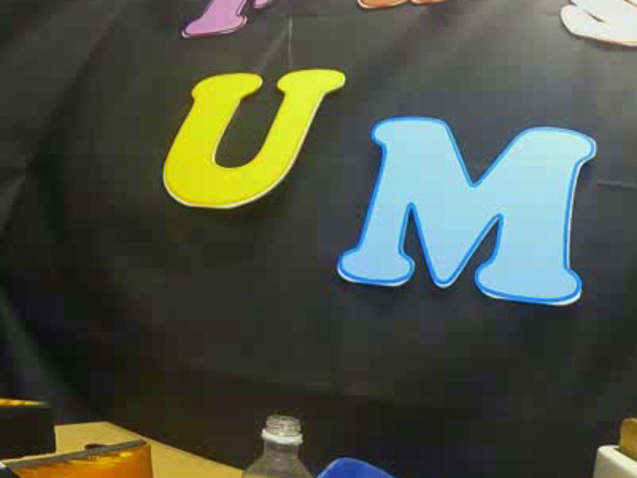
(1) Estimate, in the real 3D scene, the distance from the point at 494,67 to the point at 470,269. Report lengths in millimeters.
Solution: Straight line: 414 millimeters.
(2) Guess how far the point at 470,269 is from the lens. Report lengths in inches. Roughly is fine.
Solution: I'd estimate 27 inches.
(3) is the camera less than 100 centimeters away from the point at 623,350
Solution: yes
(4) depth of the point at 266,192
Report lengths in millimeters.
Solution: It's 836 millimeters away.
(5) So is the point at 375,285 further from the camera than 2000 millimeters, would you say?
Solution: no
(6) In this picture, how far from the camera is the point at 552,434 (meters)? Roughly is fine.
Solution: Close to 0.58 meters.
